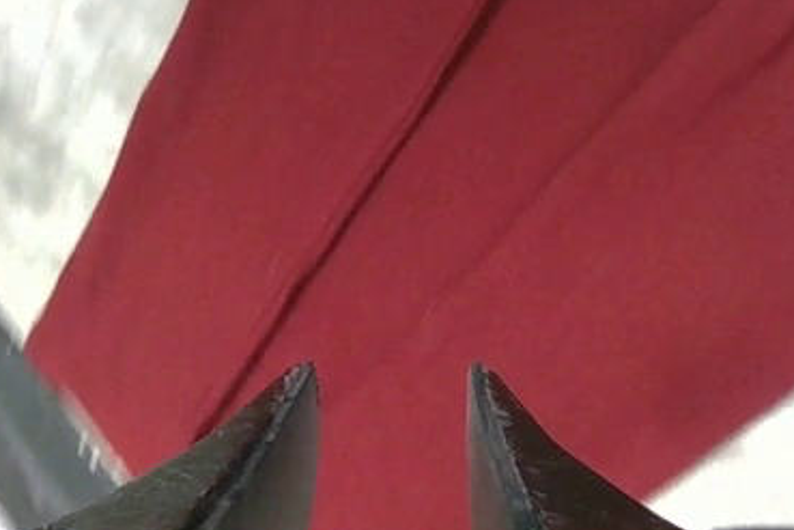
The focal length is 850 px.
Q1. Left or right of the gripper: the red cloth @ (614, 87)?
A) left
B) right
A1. B

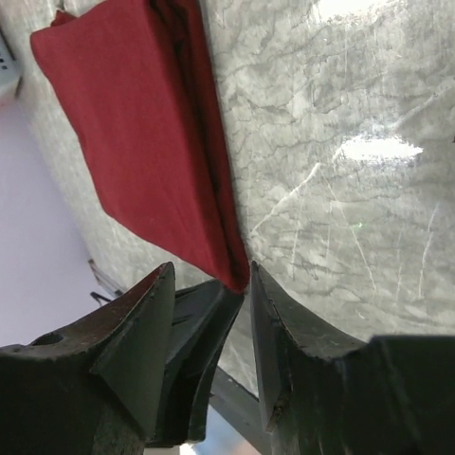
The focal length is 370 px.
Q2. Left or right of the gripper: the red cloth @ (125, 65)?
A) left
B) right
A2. A

